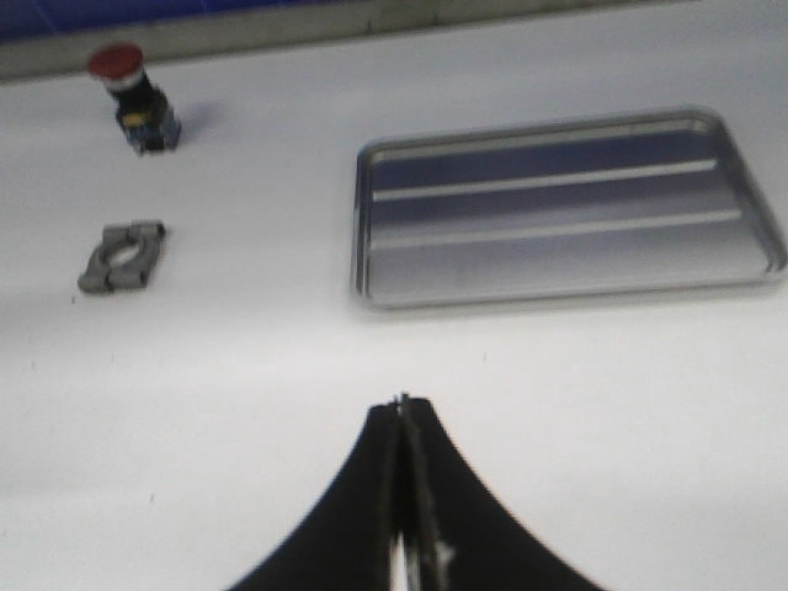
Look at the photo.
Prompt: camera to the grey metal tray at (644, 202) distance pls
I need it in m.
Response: about 0.364 m

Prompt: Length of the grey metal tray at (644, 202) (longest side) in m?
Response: about 0.235 m

